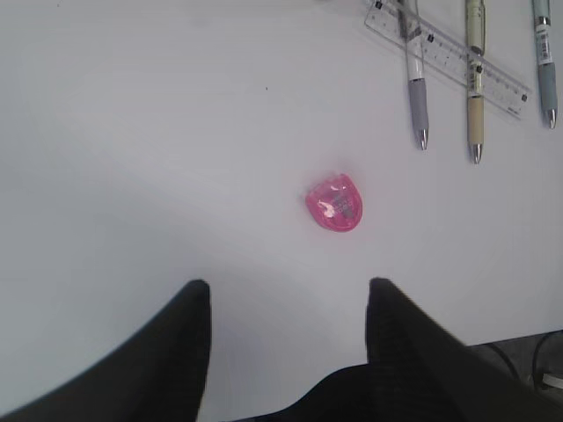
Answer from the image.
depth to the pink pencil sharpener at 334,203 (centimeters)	31.9
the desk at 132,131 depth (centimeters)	29.3
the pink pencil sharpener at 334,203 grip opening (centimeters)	3.8
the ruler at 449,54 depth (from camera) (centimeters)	35.4
